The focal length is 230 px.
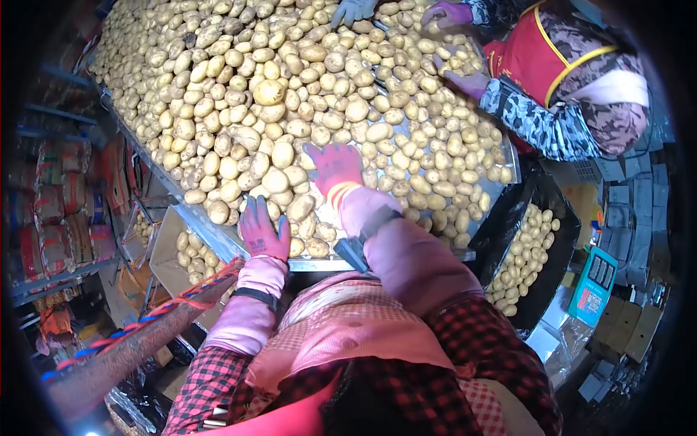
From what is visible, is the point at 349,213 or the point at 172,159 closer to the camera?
the point at 349,213

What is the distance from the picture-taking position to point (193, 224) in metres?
0.487

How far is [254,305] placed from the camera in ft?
1.142

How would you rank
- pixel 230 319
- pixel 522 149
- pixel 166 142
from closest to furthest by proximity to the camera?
pixel 230 319 → pixel 166 142 → pixel 522 149

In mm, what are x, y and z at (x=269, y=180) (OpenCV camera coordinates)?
(-154, -86, 435)

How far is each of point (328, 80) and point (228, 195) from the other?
0.348 m

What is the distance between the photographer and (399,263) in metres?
0.301

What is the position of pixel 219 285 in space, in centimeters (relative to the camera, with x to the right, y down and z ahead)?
(-21.7, 11.0, 33.5)

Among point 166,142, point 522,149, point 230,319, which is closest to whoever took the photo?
point 230,319

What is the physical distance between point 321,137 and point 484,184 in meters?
0.459

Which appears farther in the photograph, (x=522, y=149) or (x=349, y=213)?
(x=522, y=149)

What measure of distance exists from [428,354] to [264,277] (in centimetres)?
32.6

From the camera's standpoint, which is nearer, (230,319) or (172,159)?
(230,319)

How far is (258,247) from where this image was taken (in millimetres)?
449

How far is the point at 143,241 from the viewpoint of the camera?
67.2 cm

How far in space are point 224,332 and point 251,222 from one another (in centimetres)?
24.2

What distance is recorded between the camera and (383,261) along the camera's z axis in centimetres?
31.9

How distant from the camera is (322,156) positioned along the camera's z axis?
411 mm

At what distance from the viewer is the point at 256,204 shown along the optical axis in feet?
1.479

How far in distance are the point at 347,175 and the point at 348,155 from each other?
45 mm

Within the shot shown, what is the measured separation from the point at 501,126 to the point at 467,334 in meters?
0.597

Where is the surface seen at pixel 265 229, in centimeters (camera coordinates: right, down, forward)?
(-16.4, 1.5, 44.8)

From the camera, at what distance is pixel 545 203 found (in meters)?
0.545
